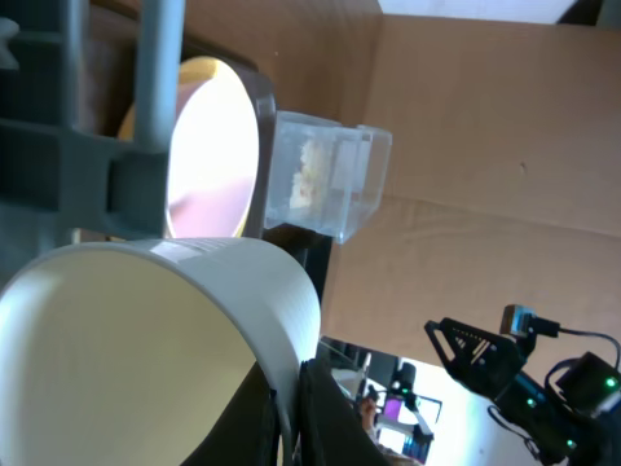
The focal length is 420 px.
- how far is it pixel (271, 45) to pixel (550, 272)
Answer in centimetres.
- 84.4 centimetres
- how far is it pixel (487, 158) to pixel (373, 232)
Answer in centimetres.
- 31.1 centimetres
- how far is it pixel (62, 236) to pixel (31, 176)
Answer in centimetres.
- 2.8 centimetres
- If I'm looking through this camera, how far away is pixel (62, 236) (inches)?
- 6.0 inches
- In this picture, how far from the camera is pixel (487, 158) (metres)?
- 0.975 metres
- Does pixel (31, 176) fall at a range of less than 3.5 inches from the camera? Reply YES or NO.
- NO
